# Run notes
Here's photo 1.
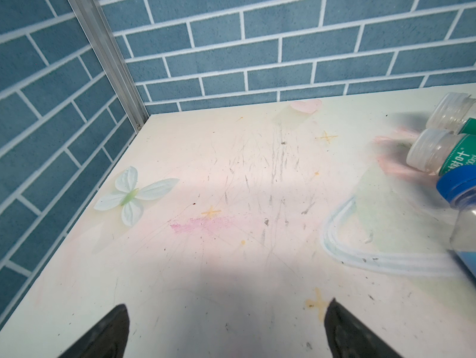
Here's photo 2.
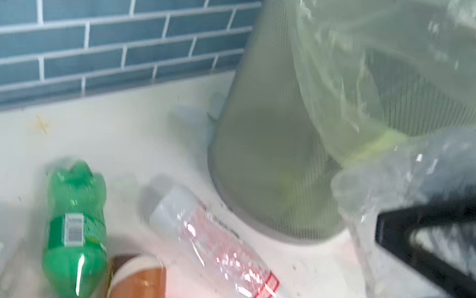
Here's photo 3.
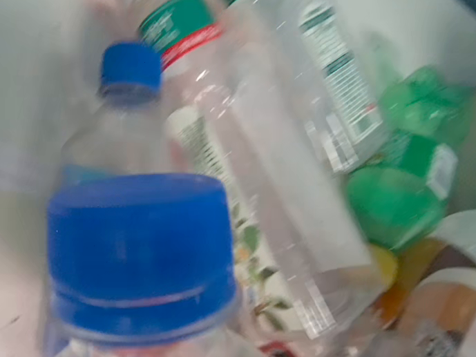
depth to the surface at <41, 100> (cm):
23
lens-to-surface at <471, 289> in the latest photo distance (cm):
33
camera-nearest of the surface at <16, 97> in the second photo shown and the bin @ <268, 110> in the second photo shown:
bin @ <268, 110> in the second photo shown
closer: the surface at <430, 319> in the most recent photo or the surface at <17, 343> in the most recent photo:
surface at <17, 343> in the most recent photo
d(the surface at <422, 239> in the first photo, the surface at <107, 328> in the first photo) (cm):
25
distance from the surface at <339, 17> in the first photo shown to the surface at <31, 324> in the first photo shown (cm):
53
